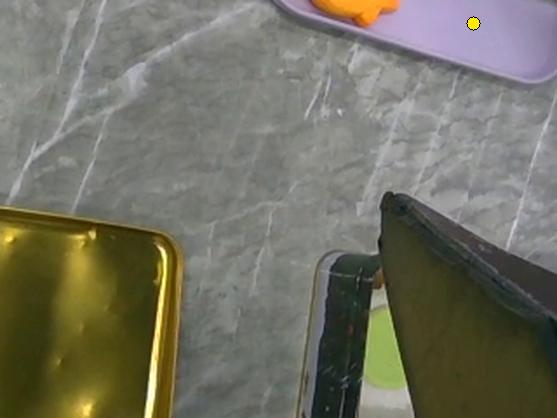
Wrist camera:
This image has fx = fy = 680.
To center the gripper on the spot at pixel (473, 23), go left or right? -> Right
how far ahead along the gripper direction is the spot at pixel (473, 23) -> About 24.2 centimeters
